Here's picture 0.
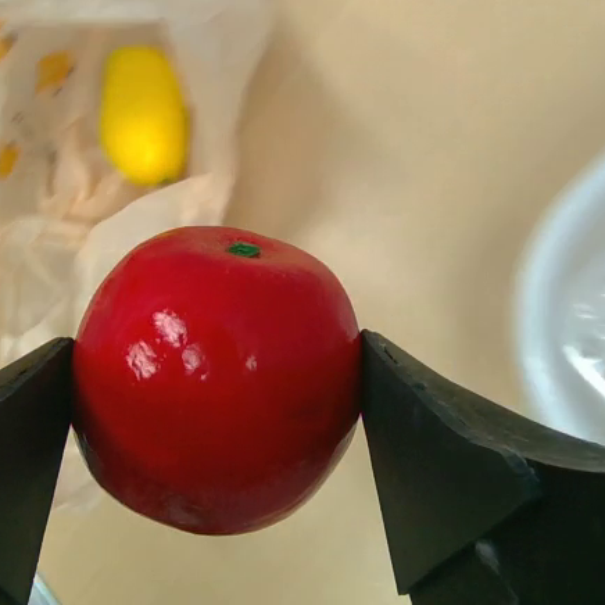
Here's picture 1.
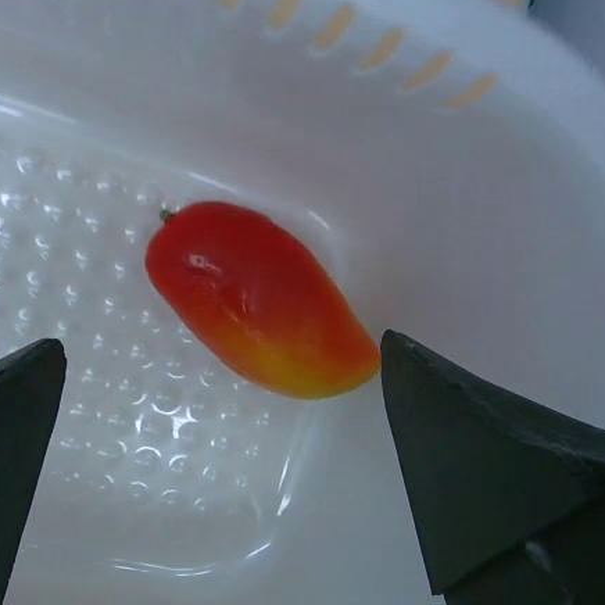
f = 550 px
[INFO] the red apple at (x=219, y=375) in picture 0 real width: 7 centimetres
